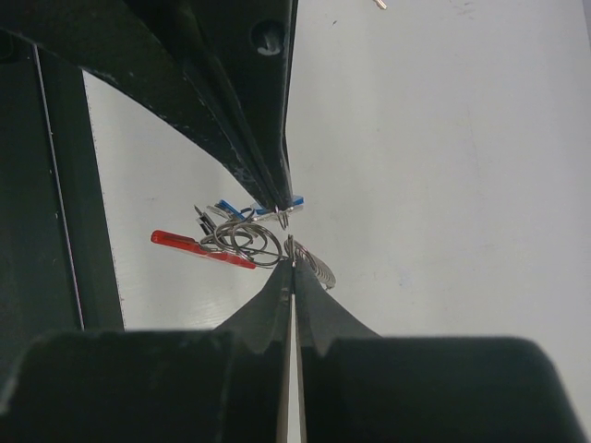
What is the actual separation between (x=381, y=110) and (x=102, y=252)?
0.341 meters

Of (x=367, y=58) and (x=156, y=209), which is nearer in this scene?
(x=156, y=209)

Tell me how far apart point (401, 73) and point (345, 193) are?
17.1 centimetres

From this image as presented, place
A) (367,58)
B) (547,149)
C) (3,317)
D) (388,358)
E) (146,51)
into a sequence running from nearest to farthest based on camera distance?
1. (388,358)
2. (146,51)
3. (3,317)
4. (367,58)
5. (547,149)

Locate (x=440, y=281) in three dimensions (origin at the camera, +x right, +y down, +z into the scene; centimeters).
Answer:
(17.6, 6.8, 44.0)

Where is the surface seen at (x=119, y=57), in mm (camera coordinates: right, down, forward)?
(-35, -34, 71)

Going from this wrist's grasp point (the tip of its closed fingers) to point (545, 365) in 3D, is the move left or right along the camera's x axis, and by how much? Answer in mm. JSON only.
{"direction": "right", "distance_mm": 24}

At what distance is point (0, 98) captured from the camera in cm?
31.1

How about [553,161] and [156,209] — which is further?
[553,161]

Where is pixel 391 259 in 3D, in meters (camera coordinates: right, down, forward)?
(0.112, 0.039, 0.422)

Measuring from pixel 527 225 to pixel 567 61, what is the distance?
10.33 inches

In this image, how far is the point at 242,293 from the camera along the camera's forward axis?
0.368m

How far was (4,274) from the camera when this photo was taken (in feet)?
1.000

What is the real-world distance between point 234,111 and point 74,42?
0.038 m

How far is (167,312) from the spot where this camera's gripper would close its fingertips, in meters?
0.240

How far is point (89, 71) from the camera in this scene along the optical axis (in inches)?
2.87

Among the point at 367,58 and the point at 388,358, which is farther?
the point at 367,58

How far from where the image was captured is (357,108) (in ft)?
1.378

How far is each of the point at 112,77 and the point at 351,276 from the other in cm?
35.5

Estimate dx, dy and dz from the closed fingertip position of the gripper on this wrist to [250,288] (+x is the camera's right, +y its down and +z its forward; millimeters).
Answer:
(-46, 46, 221)

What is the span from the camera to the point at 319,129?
404 mm

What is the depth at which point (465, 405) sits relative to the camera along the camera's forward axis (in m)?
0.030

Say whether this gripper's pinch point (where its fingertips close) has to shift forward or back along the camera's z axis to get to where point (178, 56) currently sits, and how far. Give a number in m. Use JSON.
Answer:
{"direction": "back", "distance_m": 0.074}

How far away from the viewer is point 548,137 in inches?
20.11

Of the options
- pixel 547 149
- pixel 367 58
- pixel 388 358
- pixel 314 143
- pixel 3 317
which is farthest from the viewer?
pixel 547 149

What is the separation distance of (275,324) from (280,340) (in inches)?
0.43

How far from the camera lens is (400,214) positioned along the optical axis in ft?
1.407
